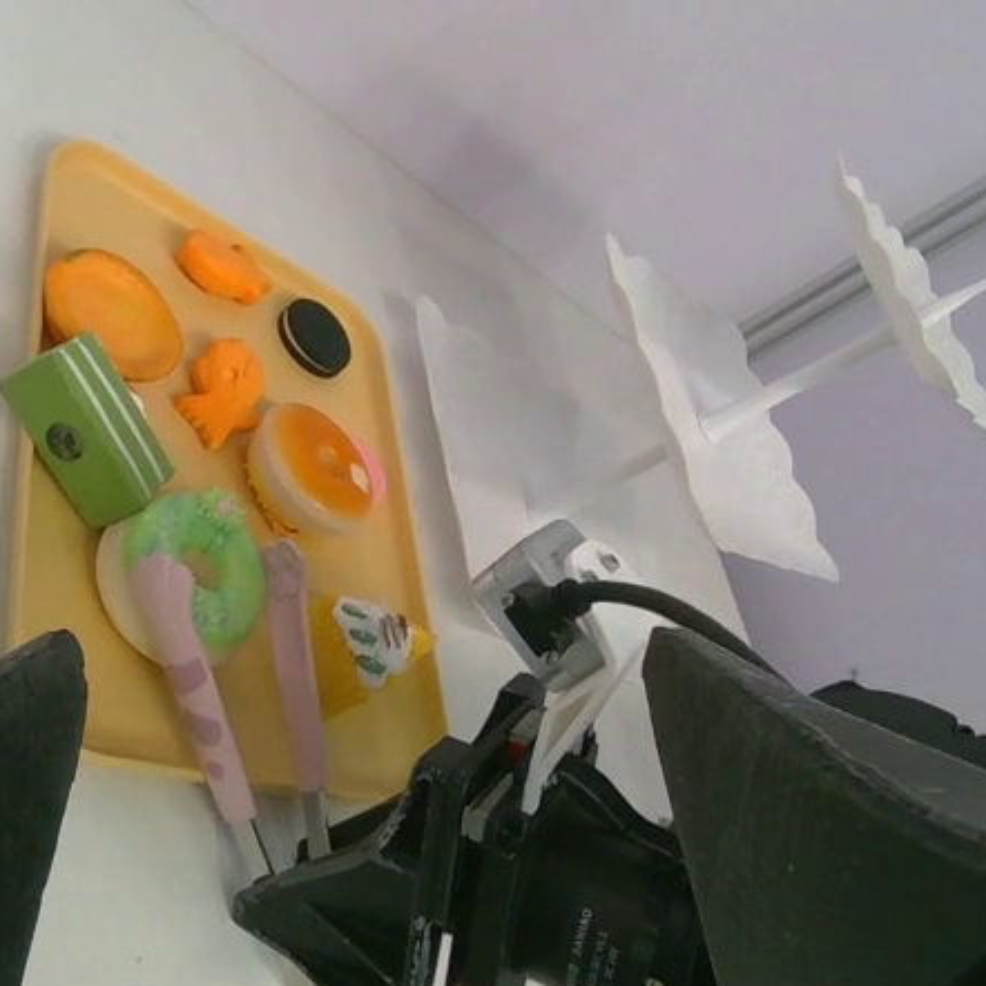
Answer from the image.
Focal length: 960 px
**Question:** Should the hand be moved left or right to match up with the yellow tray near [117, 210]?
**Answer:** Left

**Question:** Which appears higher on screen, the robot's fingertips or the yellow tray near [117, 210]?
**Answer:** The yellow tray near [117, 210]

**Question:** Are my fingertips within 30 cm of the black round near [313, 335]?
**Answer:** No

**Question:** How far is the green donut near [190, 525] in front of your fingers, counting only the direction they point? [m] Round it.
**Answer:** 0.16 m

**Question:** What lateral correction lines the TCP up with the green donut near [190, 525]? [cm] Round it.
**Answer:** Left 7 cm

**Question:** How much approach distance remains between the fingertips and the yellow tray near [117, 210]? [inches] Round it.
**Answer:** 13 in

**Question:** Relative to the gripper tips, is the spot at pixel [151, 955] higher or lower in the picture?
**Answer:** Lower

